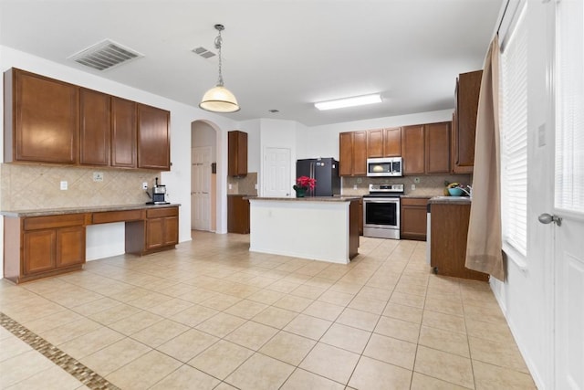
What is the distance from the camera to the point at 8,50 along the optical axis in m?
3.40

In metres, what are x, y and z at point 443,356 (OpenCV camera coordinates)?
(0.99, 1.06, 1.79)

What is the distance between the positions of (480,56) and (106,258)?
20.3 feet

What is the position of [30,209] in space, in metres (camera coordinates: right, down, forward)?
(-3.36, 0.19, 3.52)

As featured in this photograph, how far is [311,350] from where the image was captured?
6.15 feet

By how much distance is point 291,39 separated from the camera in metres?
3.24

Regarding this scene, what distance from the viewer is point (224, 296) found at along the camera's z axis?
2.80 metres

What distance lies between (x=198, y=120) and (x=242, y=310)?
470cm

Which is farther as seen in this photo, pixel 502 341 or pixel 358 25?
pixel 358 25

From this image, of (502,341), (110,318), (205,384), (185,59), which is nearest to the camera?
(205,384)

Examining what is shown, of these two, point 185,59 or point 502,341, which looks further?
point 185,59

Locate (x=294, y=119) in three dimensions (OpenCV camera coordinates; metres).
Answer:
(0.06, -1.90, 6.87)

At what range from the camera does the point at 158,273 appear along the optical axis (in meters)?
3.55

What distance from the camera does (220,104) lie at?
336cm

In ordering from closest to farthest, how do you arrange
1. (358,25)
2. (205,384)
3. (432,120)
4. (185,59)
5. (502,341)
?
(205,384) < (502,341) < (358,25) < (185,59) < (432,120)

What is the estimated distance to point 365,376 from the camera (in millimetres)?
1609

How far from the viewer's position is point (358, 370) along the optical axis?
1667mm

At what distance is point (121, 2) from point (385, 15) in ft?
8.43

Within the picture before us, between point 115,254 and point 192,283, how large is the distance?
2.24 m

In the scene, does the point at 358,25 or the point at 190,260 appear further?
the point at 190,260

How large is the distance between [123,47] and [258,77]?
1.82 m

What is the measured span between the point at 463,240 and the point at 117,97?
5256mm

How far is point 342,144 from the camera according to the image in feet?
22.5
